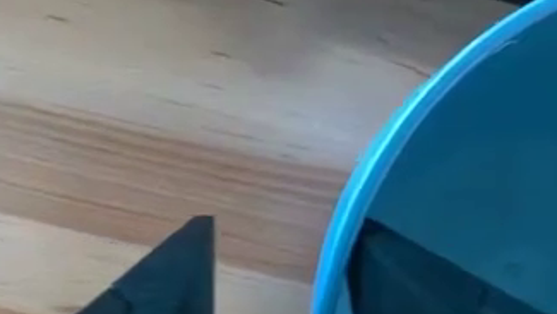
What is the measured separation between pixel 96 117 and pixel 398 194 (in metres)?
0.09

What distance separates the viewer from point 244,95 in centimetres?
16.6

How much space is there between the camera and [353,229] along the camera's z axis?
9.6cm

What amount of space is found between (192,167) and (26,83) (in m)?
0.06

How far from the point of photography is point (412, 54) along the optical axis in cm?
17.3

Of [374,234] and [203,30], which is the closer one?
[374,234]

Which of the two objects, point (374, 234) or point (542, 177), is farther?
point (542, 177)

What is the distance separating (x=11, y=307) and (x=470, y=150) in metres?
0.14

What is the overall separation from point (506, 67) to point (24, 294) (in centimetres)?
14.3

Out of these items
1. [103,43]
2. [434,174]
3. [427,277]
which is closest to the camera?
[427,277]

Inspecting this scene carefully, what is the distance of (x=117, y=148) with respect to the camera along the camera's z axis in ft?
0.53

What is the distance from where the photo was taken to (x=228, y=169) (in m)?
0.17

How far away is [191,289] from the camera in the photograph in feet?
0.25

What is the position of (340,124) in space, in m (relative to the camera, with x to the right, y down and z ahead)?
(0.018, -0.010, 0.171)

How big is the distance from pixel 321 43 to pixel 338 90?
15mm

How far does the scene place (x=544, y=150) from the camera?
5.72 inches

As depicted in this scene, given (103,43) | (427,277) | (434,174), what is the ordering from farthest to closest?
(103,43) → (434,174) → (427,277)

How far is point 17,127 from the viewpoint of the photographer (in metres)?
0.16

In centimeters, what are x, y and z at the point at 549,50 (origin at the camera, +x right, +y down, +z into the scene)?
(5.6, -2.2, 11.9)

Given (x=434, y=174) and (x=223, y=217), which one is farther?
(x=223, y=217)

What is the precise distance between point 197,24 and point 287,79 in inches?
1.22

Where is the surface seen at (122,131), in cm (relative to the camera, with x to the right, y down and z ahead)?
(-4.6, -0.8, 16.2)

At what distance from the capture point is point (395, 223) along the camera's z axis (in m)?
0.14
